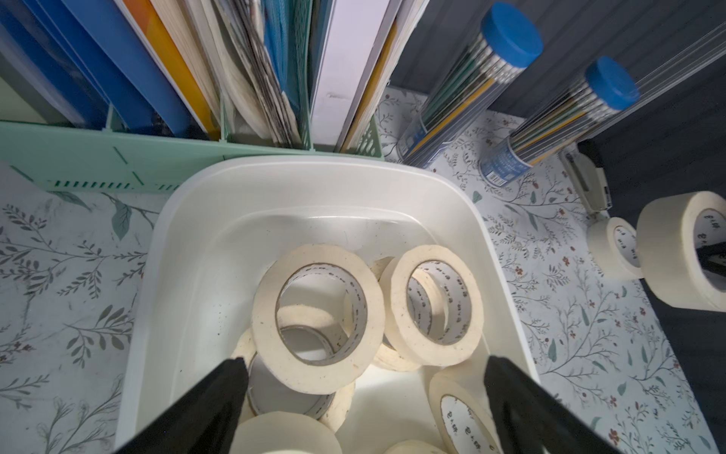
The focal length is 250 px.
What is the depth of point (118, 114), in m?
0.208
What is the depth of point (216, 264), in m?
0.268
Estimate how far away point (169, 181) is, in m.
0.258
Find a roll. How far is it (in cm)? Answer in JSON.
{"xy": [311, 377], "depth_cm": 19.9}
